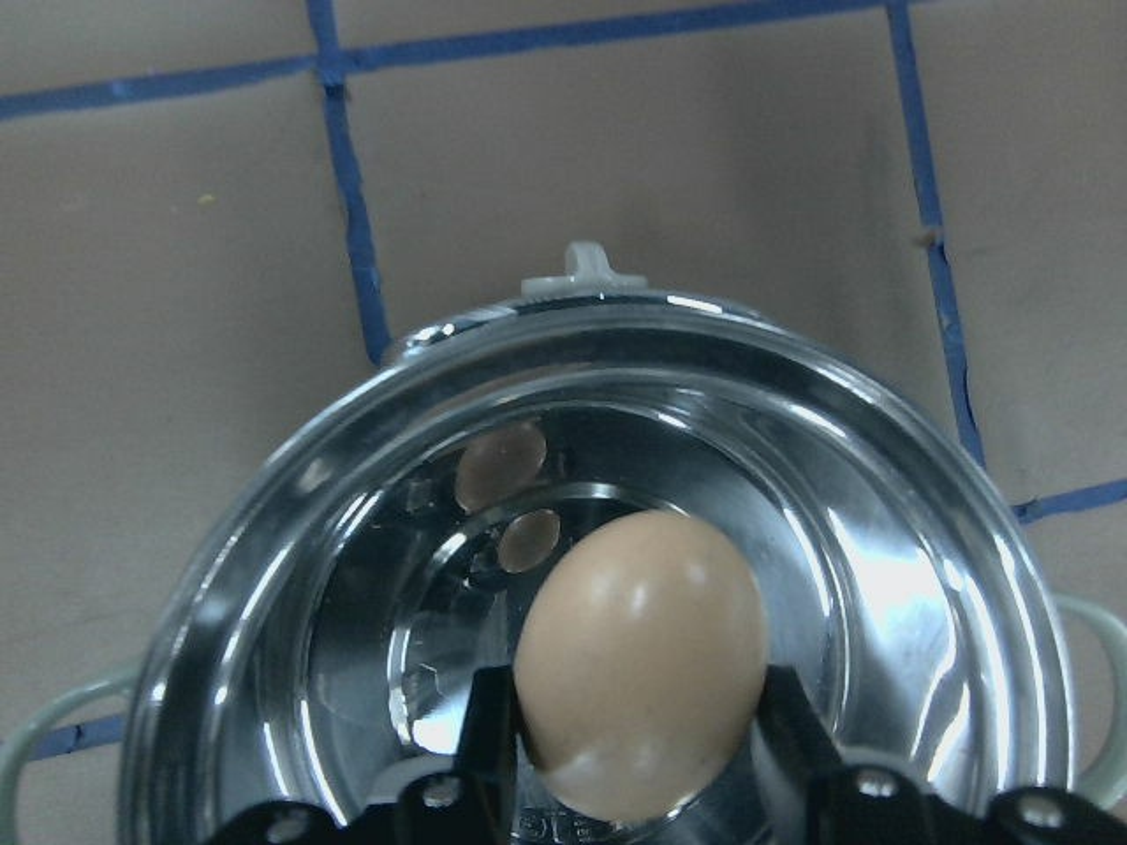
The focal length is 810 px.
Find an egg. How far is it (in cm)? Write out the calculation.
Pixel: (640, 664)
Opposite edges: (523, 627), (757, 705)
Apparent size = sqrt((757 - 523)^2 + (705 - 627)^2) = 247 px
Actual size: about 4.4 cm
Distance = focal length * actual size / apparent size = 810 * 4.4 / 247 = 14.4 cm
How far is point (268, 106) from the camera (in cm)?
28.4
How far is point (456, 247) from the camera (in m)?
0.295
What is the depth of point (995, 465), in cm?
32.8
